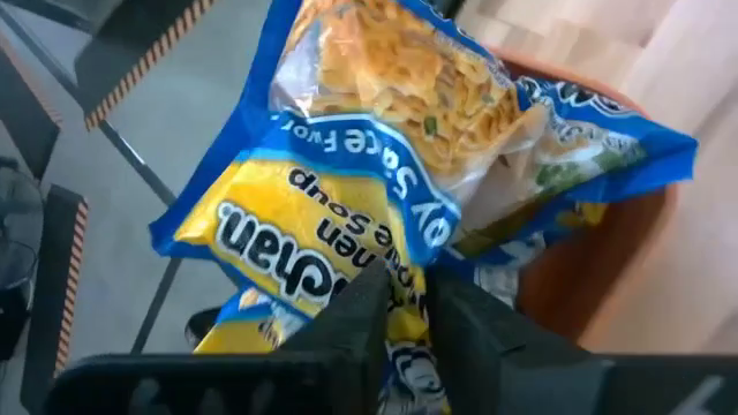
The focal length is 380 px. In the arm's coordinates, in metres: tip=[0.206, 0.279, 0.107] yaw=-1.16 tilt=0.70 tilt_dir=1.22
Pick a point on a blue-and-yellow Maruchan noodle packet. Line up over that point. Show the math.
Blue-and-yellow Maruchan noodle packet: at (381, 173)
Where the gripper would land: (406, 276)
Gap right in the image ~ -0.002 m
Gap up in the image ~ 0.029 m
Image right, in the arm's axes = (cos(yaw), sin(yaw)) = (cos(-1.16), sin(-1.16)) = (0.399, -0.917)
Image up, in the arm's axes = (-sin(yaw), cos(yaw)) = (0.917, 0.399)
Move = gap right * image right + gap up * image up = -0.002 * (0.399, -0.917) + 0.029 * (0.917, 0.399) = (0.026, 0.013) m
Goal = tip + move = (0.206, 0.279) + (0.026, 0.013) = (0.232, 0.292) m
Length of the move = sqrt(0.026**2 + 0.013**2) = 0.029 m
Lined up before the move (within 0.02 m)? 0.029 >= 0.02, so no
